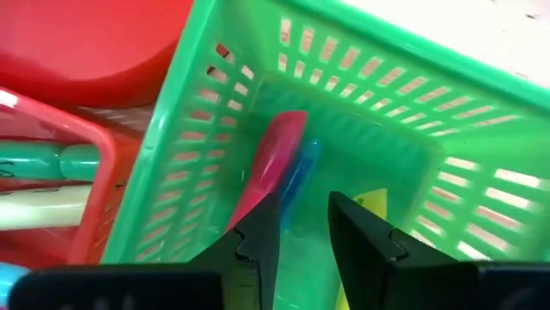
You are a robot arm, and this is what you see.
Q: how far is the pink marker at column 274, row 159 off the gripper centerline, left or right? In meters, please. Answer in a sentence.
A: The lateral move that lines the hand up with the pink marker at column 274, row 159 is 0.013 meters left.
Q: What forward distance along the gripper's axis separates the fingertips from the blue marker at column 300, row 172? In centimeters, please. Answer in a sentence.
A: Along the tool axis, the blue marker at column 300, row 172 sits beyond the tool tip by 1.7 centimeters.
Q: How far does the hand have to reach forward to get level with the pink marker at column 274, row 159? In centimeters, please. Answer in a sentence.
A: Looking down the gripper's axis, the fingertips are behind the pink marker at column 274, row 159 by 1.4 centimeters.
